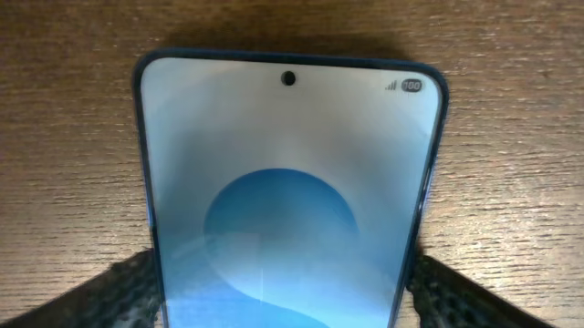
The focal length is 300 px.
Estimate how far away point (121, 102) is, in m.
0.082
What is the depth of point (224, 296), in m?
0.088
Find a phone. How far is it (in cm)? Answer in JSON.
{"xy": [288, 138], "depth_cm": 7.2}
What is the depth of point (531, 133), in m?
0.082
